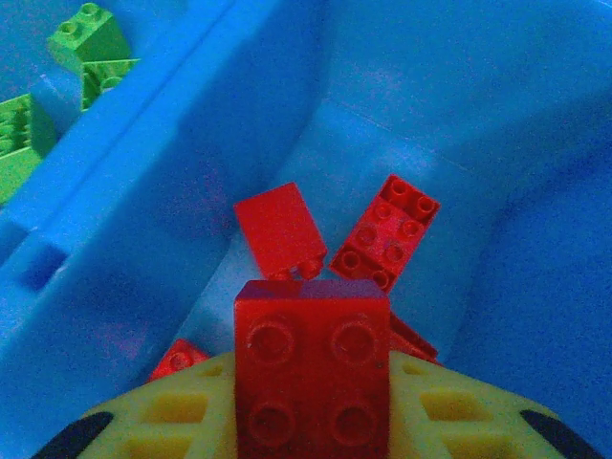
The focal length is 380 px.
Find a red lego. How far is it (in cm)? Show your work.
Position in the image: (313, 337)
Edge pixels: (236, 369), (387, 369)
Size in the image = 387 - 236 = 151 px
True size ≈ 3.0 cm
Distance = focal length * true size / size in the image = 380 * 3.0 / 151 = 7.5 cm
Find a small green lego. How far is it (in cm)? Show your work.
Position in the image: (90, 37)
Edge pixels: (54, 57), (118, 24)
Size in the image = sqrt((118 - 54)^2 + (57 - 24)^2) = 72 px
True size ≈ 4.1 cm
Distance = focal length * true size / size in the image = 380 * 4.1 / 72 = 21.6 cm
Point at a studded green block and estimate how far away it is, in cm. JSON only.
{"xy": [26, 128], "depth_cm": 17.7}
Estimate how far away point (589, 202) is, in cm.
14.3
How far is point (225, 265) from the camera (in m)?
0.197
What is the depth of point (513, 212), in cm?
20.1
